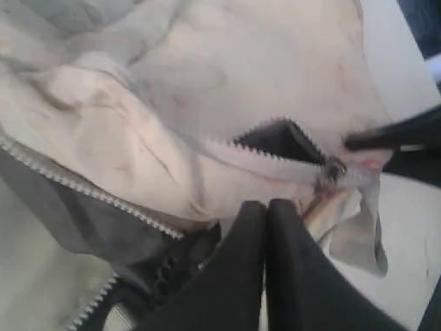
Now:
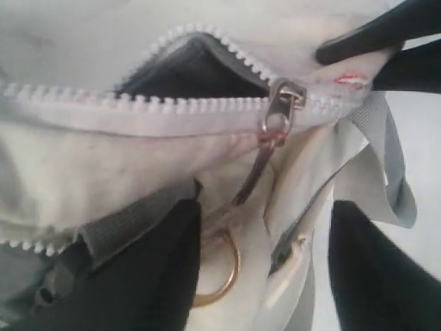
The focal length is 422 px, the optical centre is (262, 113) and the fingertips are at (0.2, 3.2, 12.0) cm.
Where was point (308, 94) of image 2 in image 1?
[347, 169]
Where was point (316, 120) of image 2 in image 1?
[346, 186]
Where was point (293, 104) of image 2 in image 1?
[339, 173]
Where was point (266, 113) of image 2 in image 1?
[324, 175]
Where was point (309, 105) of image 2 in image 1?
[347, 176]
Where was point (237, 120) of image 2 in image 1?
[307, 176]
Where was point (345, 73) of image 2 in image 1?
[367, 159]
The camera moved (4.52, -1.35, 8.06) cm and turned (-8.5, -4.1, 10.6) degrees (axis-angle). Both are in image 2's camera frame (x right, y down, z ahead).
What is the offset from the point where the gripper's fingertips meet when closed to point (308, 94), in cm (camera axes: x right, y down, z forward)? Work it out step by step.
In image 1: (347, 169)
Lens distortion: small
Corrected for the turn = (347, 169) rotated by (8.5, 4.1, -10.6) degrees = (381, 87)
Disparity in x = 381 − 308 = 73 px
Pixels from centre = 381 − 262 = 119 px
Depth = (focal length × move right − pixels from centre × move ahead) ÷ disparity = (422 × 4.52 − 119 × 8.06) ÷ 73 = (1907.44 − 959.14) ÷ 73 = 948.3 ÷ 73 = 13.0 cm
Right of the camera = (x − centre x) × depth ÷ focal length = (308 − 262) × 13.0 ÷ 422 = 1.4 cm
Down from the camera = (y − centre y) × depth ÷ focal length = (94 − 113) × 13.0 ÷ 422 = -0.6 cm
From the fingertips = (right, down, depth) − fingertips = (1.4, -0.6, 13.0) − (0.2, 3.2, 12.0) = (1.2, -3.8, 1.0) cm
Would closing now pinch that exact spot? no
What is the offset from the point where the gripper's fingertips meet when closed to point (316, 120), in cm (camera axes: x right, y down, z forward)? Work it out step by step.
In image 1: (346, 186)
Lens distortion: small
Corrected for the turn = (346, 186) rotated by (8.5, 4.1, -10.6) degrees = (383, 104)
Disparity in x = 383 − 316 = 67 px
Pixels from centre = 383 − 262 = 121 px
Depth = (focal length × move right − pixels from centre × move ahead) ÷ disparity = (422 × 4.52 − 121 × 8.06) ÷ 67 = (1907.44 − 975.26) ÷ 67 = 932.18 ÷ 67 = 13.9 cm
Right of the camera = (x − centre x) × depth ÷ focal length = (316 − 262) × 13.9 ÷ 422 = 1.8 cm
Down from the camera = (y − centre y) × depth ÷ focal length = (120 − 113) × 13.9 ÷ 422 = 0.2 cm
From the fingertips = (right, down, depth) − fingertips = (1.8, 0.2, 13.9) − (0.2, 3.2, 12.0) = (1.6, -3.0, 1.9) cm
Would closing now pinch that exact spot? no
